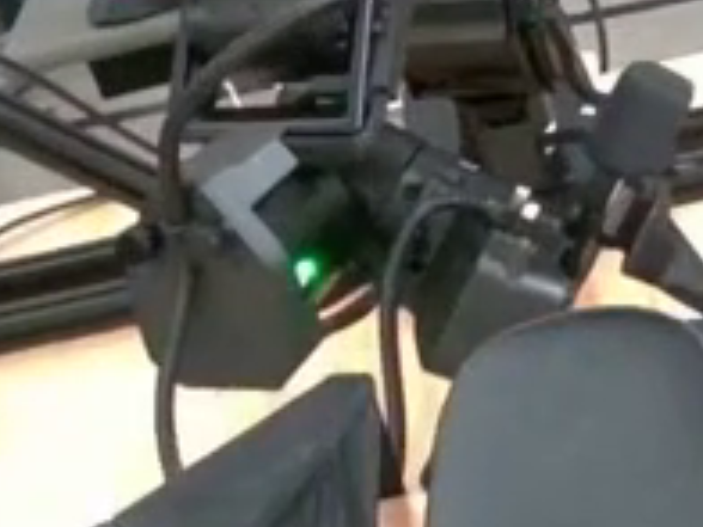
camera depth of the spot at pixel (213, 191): 37.7 cm
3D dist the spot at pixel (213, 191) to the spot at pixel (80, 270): 37.4 cm
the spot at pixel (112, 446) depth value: 60.4 cm
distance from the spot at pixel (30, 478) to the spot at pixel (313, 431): 53.7 cm
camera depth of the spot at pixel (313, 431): 9.3 cm
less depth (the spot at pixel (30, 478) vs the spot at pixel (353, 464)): The spot at pixel (353, 464)
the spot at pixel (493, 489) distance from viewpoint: 24.9 cm
